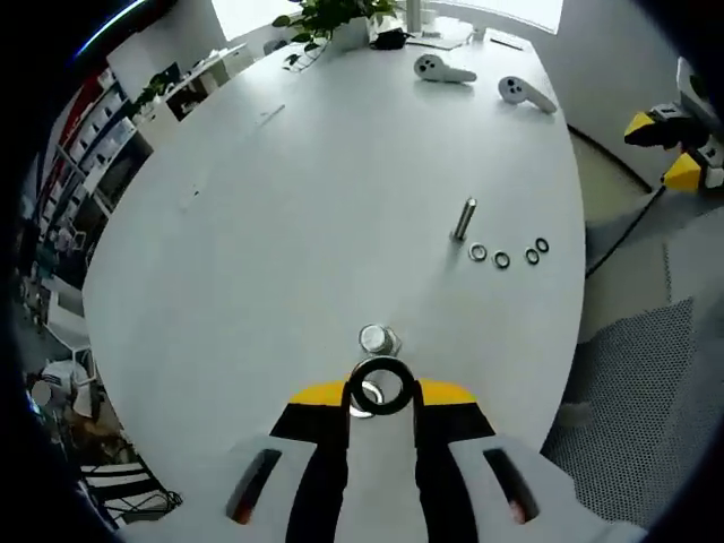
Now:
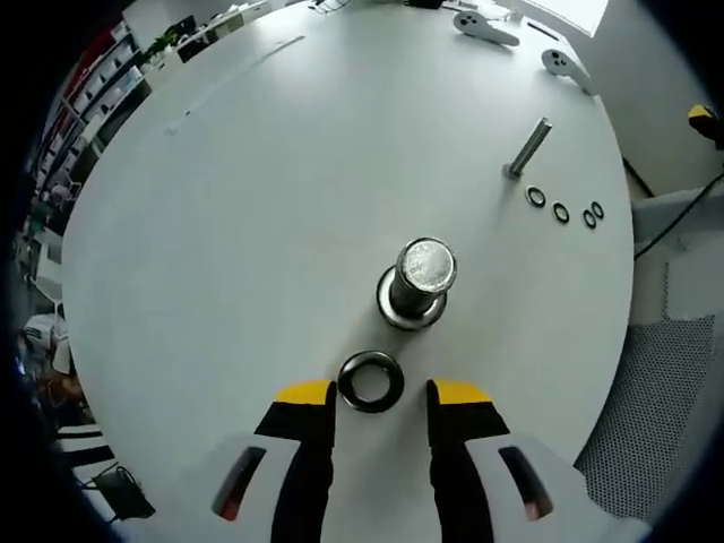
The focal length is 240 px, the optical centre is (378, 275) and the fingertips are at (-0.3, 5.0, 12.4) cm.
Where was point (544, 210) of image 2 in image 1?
[486, 262]
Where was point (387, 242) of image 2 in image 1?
[365, 306]
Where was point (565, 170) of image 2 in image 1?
[509, 215]
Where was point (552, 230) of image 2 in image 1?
[494, 277]
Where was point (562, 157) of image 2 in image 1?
[508, 202]
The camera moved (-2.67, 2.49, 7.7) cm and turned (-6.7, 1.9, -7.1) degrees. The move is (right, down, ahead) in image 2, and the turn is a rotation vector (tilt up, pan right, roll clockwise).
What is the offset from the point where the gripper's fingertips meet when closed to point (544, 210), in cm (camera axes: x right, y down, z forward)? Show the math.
In image 1: (486, 262)
Lens distortion: too large to triangulate
Estimated depth: about 15.1 cm
Right of the camera: about 13.1 cm
Down from the camera: about -5.1 cm
Offset = (right, down, depth) - fingertips = (13.1, -5.1, 15.1) - (-0.3, 5.0, 12.4) = (13.4, -10.1, 2.7) cm
Between the fingers? no
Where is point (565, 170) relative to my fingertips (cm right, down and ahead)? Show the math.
In image 1: (509, 215)
Lens distortion: too large to triangulate
Estimated depth: about 16.3 cm
Right of the camera: about 18.1 cm
Down from the camera: about -10.2 cm
Offset = (right, down, depth) - fingertips = (18.1, -10.2, 16.3) - (-0.3, 5.0, 12.4) = (18.4, -15.2, 3.9) cm
Between the fingers? no
